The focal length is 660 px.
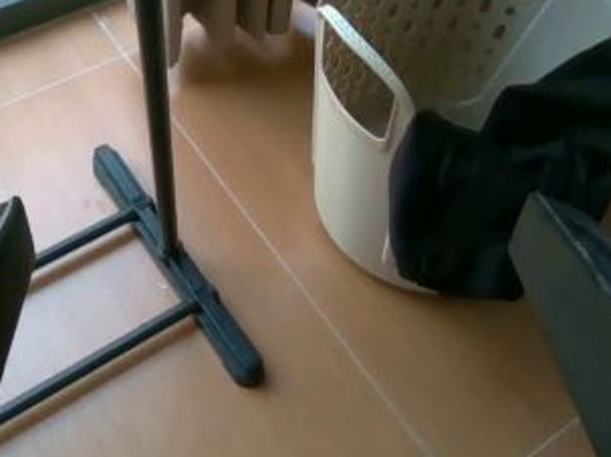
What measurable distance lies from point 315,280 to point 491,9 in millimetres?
443

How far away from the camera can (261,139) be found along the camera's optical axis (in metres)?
1.054

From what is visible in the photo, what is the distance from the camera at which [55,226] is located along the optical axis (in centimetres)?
94.2

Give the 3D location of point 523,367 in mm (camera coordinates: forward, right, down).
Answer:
(890, 279, 181)

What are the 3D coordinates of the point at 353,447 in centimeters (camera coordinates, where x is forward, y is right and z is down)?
(81.4, 5.7, 27.0)

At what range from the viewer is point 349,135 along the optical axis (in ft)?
2.485

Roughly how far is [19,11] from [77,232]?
476 mm

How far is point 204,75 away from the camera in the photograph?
110.2 cm

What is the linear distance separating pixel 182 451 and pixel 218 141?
484mm

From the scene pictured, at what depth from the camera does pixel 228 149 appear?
103.7 centimetres

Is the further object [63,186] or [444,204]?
[63,186]

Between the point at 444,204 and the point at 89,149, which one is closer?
the point at 444,204

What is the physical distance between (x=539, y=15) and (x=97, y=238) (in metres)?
0.671

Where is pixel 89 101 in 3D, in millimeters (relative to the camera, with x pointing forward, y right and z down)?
(1067, -360, -212)

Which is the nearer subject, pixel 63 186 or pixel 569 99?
pixel 569 99

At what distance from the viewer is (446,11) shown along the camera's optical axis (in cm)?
94.7

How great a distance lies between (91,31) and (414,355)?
0.783 metres

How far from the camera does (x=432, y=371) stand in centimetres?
87.6

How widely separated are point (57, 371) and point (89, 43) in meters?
0.603

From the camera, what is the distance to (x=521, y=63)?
3.180 ft

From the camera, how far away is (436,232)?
679 mm
